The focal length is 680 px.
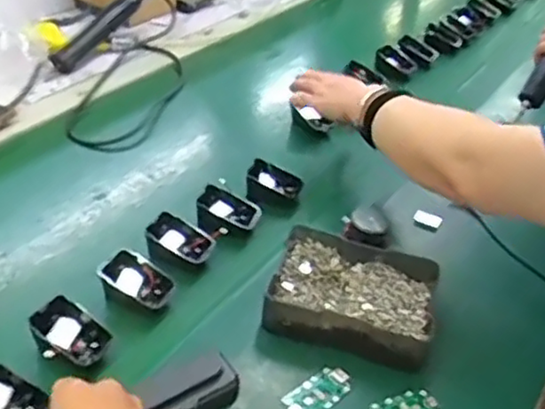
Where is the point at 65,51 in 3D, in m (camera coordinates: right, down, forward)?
(-0.320, -0.238, 1.054)

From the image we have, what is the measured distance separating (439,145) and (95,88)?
1.901 ft

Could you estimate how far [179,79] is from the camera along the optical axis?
3.709 ft

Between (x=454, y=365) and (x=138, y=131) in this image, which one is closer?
(x=454, y=365)

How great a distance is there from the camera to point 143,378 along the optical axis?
66.0cm

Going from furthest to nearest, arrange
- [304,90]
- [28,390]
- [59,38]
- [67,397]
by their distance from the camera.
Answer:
[59,38]
[304,90]
[28,390]
[67,397]

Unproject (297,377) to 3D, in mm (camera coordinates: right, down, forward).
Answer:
(24, 162, 636)

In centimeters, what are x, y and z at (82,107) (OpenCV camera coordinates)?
(-27.5, -14.1, 98.9)

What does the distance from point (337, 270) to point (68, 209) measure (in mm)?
328

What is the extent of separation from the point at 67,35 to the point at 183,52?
7.36 inches

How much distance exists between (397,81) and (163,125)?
1.502 feet

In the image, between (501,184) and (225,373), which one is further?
(501,184)

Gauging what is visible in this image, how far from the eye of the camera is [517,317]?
76.2 cm

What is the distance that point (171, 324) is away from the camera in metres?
0.68

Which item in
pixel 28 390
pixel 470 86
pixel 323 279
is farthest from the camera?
pixel 470 86

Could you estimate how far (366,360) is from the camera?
64.6cm

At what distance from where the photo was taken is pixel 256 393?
59.8 cm

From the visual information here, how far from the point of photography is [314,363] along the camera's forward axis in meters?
0.65

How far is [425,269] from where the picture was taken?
703 millimetres

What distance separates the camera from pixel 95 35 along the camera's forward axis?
1.10 meters

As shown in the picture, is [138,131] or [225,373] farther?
[138,131]

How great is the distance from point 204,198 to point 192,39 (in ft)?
1.57

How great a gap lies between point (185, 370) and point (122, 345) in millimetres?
67
